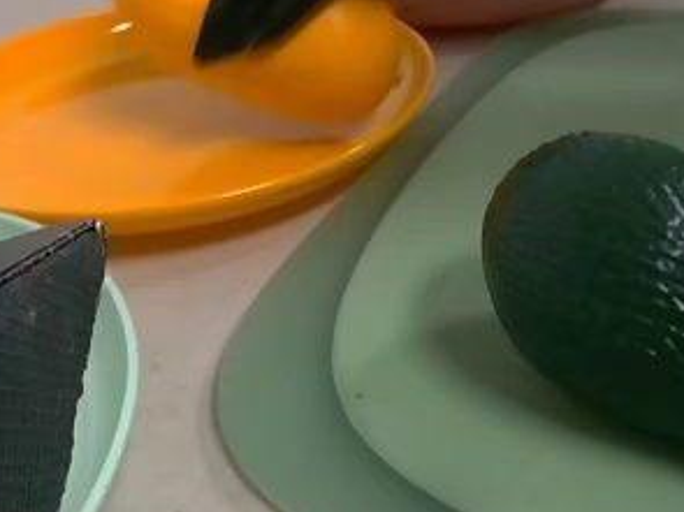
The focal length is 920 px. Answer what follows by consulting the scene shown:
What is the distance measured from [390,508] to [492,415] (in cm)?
3.1

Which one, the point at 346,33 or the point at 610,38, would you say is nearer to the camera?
the point at 346,33

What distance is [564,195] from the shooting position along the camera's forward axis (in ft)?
0.589

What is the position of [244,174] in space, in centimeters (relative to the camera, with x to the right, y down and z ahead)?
(-3.2, -2.7, 30.0)

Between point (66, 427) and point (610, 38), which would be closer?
point (66, 427)

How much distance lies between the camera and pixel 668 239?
0.169 metres

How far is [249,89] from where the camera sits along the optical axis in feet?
1.013

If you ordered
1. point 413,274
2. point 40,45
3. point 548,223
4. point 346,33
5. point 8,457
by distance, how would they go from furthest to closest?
point 40,45 → point 346,33 → point 413,274 → point 548,223 → point 8,457

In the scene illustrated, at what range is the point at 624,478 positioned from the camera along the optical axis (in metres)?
0.185

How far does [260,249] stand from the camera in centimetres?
27.0

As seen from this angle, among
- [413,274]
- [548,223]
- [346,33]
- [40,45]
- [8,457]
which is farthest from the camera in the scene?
[40,45]

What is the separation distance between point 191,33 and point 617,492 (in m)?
0.201

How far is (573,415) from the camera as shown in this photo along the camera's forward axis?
0.651 ft

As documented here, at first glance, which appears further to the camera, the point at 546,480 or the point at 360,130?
the point at 360,130

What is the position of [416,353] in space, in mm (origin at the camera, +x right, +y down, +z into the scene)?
(17, 23, 220)

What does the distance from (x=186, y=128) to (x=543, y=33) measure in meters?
0.165

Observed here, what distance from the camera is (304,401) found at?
0.700ft

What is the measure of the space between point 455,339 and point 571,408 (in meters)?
0.034

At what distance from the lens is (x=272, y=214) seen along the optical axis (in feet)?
0.932

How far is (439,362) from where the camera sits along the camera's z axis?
21.7cm

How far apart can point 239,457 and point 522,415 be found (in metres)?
0.061

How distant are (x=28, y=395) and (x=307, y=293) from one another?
0.556ft

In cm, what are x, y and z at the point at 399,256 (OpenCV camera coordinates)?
(1.6, 0.0, 25.5)
